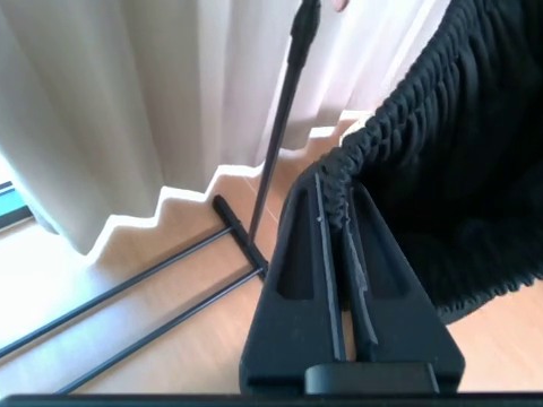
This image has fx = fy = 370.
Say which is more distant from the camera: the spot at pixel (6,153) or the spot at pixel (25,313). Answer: the spot at pixel (25,313)
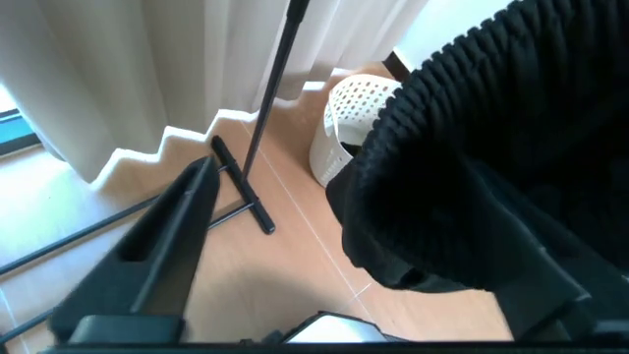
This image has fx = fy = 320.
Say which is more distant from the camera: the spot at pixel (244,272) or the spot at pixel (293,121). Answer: the spot at pixel (293,121)
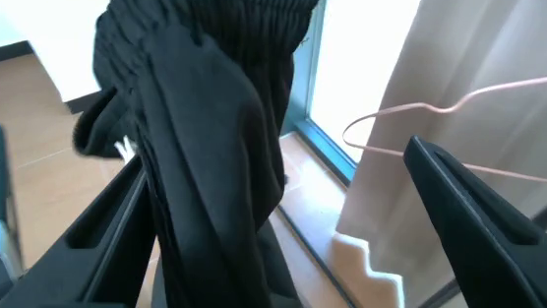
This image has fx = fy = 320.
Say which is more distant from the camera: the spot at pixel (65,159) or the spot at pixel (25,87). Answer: the spot at pixel (25,87)
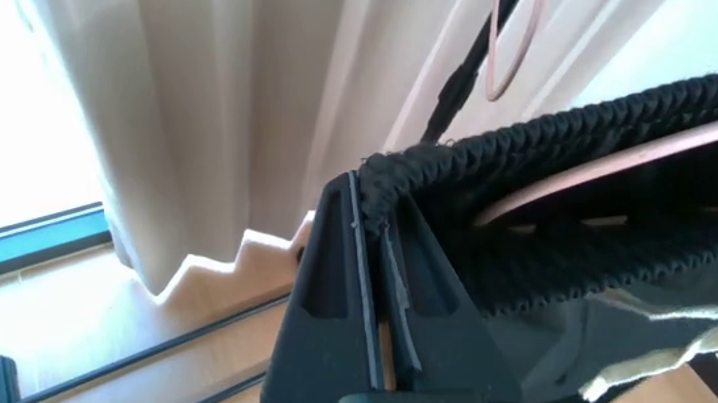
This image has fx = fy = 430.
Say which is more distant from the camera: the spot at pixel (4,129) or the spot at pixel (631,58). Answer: the spot at pixel (631,58)
